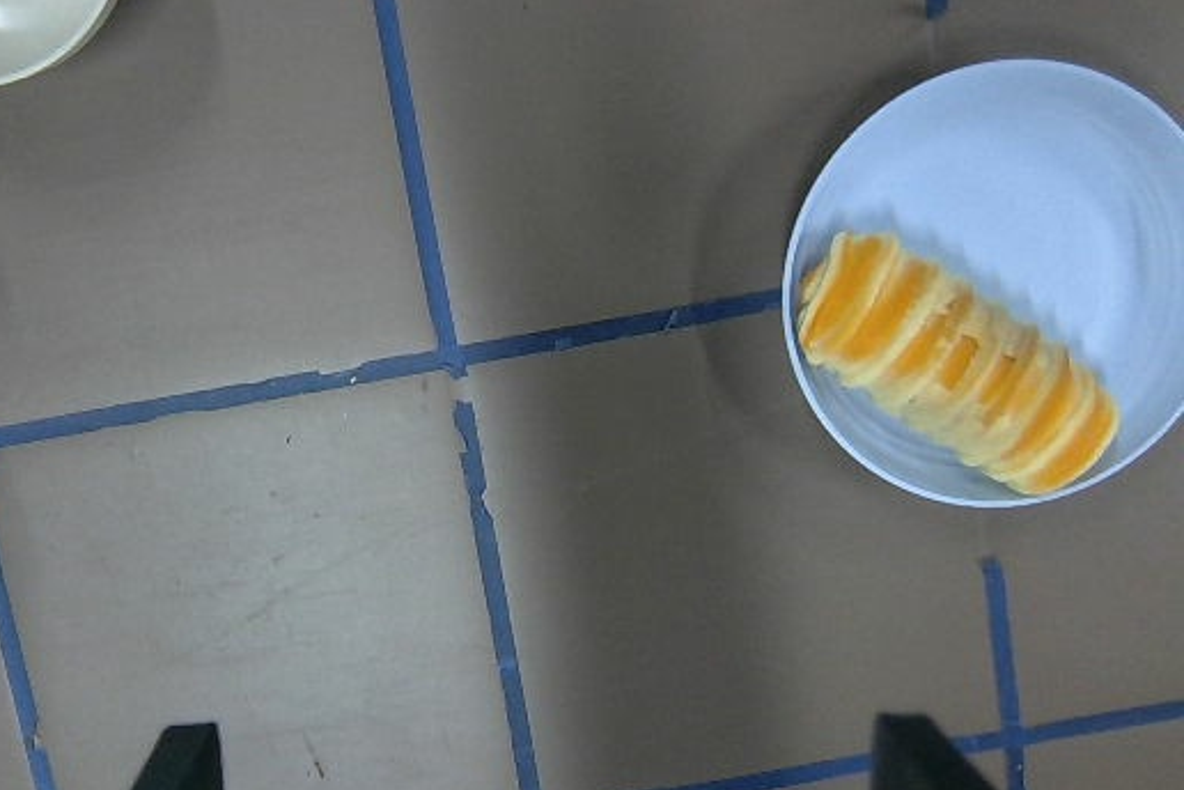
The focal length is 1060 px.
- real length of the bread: 149 millimeters
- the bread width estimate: 63 millimeters
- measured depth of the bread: 453 millimeters
